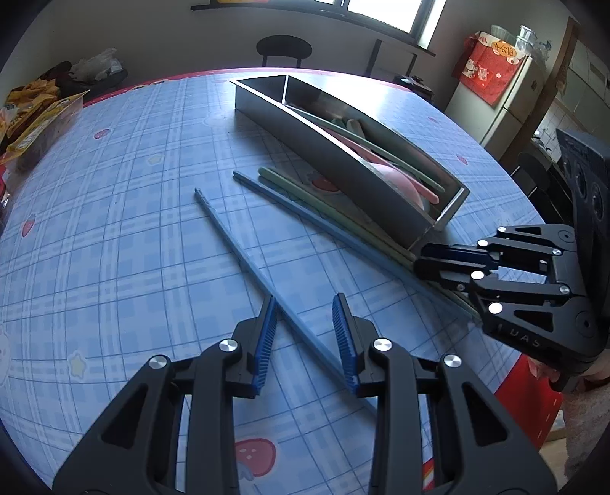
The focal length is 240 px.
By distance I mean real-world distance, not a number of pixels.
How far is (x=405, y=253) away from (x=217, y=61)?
120.2 cm

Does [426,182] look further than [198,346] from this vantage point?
Yes

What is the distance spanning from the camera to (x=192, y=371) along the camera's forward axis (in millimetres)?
64

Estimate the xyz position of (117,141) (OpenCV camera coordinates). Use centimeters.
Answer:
(-22.6, -12.4, 19.4)

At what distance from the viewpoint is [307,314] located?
0.436ft

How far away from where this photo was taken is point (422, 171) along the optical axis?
0.208m

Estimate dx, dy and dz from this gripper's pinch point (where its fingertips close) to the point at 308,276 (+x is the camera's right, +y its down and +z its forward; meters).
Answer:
(0.002, -0.015, 0.017)

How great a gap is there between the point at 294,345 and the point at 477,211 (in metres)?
0.275

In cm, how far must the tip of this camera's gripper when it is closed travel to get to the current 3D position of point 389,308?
5.7

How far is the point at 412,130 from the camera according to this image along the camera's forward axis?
33.6 cm

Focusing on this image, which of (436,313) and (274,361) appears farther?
(436,313)

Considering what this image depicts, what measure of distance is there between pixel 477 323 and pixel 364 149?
19.1 centimetres

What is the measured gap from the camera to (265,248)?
153 mm

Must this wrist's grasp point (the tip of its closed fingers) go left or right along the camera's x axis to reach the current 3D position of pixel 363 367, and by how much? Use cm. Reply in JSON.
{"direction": "right", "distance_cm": 2.0}

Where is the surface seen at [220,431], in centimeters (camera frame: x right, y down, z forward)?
(-2.0, 4.5, 4.0)

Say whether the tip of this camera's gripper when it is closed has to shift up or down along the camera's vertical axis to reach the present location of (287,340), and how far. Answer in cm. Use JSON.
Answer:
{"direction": "down", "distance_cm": 1.8}

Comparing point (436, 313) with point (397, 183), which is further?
point (397, 183)

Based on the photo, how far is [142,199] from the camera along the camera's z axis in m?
0.156

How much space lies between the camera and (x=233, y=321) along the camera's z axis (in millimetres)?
122

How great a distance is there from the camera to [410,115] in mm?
386

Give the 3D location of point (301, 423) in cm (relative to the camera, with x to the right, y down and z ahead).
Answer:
(-0.2, 9.3, 9.6)

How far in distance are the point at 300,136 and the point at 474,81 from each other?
1871 millimetres

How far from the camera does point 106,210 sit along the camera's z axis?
0.142m

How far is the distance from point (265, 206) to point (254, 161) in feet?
0.192

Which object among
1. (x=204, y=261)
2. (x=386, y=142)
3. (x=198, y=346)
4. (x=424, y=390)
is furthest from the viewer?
(x=386, y=142)

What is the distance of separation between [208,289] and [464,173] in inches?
14.73

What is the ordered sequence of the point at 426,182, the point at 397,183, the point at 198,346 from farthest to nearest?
1. the point at 426,182
2. the point at 397,183
3. the point at 198,346
